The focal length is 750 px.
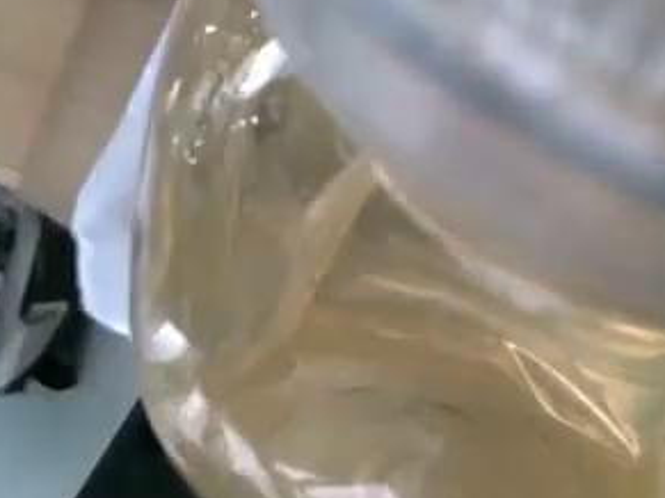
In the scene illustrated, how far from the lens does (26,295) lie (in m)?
1.999

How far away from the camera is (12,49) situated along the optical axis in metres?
0.932

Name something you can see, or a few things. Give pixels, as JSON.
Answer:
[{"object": "clear bottle wall", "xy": [586, 471]}]

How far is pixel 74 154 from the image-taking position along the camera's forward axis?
0.891 metres

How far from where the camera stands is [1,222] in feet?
6.961

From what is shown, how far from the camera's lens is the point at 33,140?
978mm

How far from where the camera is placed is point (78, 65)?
3.109 ft

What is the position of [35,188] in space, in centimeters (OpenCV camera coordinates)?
(-34.7, -7.2, 93.4)

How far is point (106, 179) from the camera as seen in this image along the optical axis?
23.40 inches

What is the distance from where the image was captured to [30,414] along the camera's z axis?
2245 millimetres
